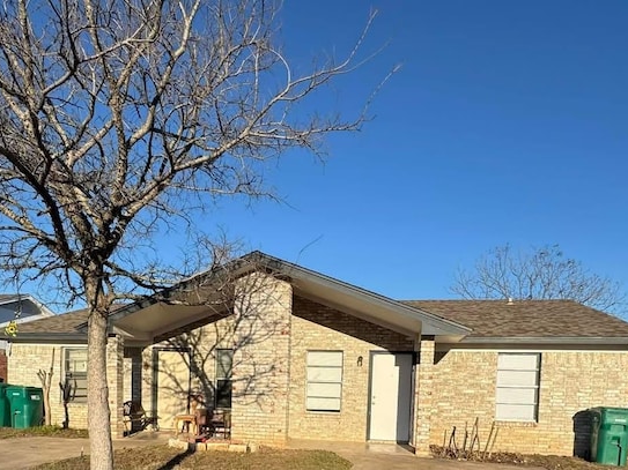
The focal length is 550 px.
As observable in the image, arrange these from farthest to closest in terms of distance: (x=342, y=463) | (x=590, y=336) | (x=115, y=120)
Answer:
(x=590, y=336)
(x=342, y=463)
(x=115, y=120)

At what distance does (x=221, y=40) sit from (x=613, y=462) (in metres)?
10.7

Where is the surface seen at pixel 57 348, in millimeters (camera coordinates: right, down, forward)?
(-6645, 2934, 13989)

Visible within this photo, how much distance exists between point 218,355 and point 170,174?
7354mm

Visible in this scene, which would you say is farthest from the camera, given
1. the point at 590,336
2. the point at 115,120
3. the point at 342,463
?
the point at 590,336

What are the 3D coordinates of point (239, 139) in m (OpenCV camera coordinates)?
(-0.94, -1.21, 6.90)

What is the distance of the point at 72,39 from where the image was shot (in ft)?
17.2

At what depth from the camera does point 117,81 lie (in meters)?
6.36

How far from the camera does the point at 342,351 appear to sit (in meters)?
12.6

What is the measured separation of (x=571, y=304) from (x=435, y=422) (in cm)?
539

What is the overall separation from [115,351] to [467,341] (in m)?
7.66

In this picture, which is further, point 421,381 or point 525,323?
point 525,323

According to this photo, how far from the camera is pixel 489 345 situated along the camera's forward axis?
12.1 meters

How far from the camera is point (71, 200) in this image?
260 inches

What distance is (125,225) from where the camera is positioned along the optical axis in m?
6.95

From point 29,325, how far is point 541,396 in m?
12.9

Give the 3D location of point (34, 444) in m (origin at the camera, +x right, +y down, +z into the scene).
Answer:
(-5.79, 4.33, 11.17)

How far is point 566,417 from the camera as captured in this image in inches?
461

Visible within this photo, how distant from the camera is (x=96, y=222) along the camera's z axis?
6.77m

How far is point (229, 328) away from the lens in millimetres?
13048

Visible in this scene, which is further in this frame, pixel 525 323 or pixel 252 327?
pixel 525 323

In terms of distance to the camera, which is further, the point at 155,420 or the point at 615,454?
the point at 155,420

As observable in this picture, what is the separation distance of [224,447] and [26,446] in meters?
4.20
